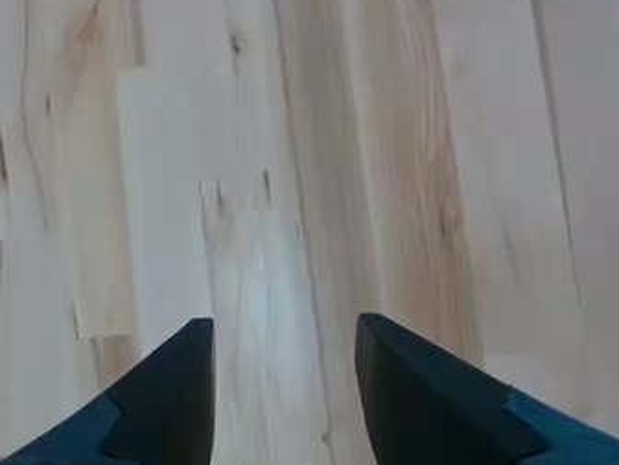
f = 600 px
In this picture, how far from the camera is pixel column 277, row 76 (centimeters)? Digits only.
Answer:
31.7
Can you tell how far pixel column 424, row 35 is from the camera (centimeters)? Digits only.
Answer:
30.7
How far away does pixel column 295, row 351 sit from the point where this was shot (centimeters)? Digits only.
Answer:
30.7
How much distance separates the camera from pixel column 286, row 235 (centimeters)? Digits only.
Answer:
31.2
